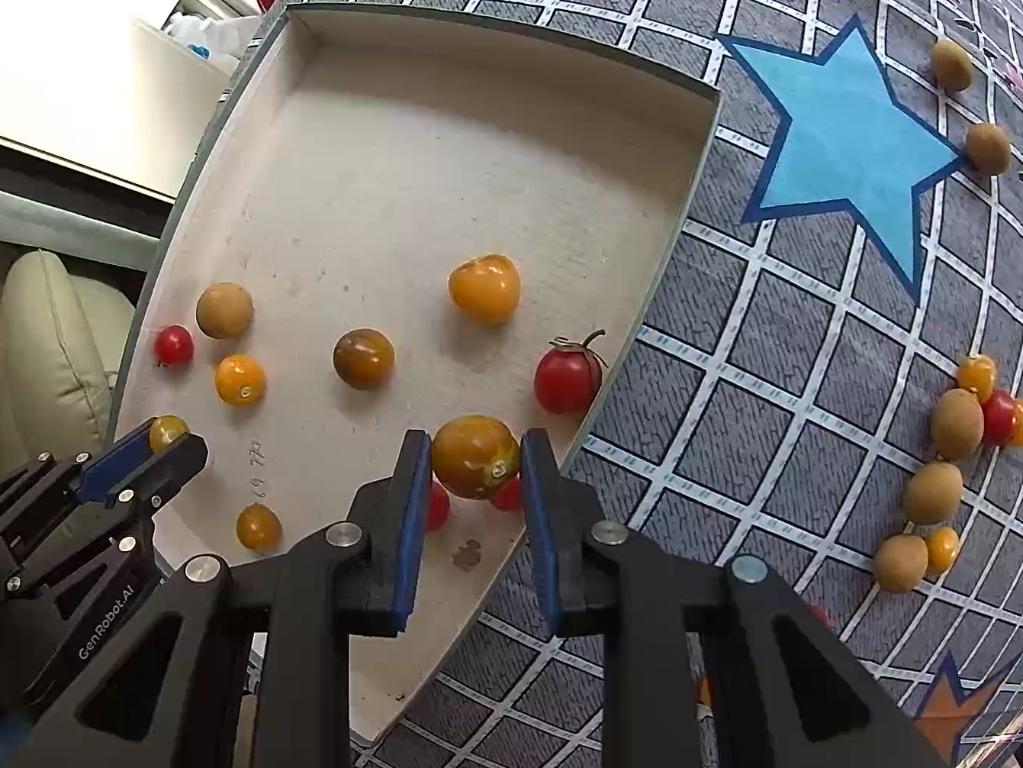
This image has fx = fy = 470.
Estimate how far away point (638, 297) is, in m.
0.159
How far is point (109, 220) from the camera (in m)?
0.653
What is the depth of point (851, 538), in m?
0.124
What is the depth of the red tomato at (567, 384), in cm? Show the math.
Actual span ≈ 2.4 cm
Opposite edges: (567, 413), (569, 341)
Span in pixels = √((569 − 567)² + (413 − 341)²) = 72 px
Depth = focal length × actual span ÷ span in pixels = 470 × 2.4 ÷ 72 = 15.7 cm
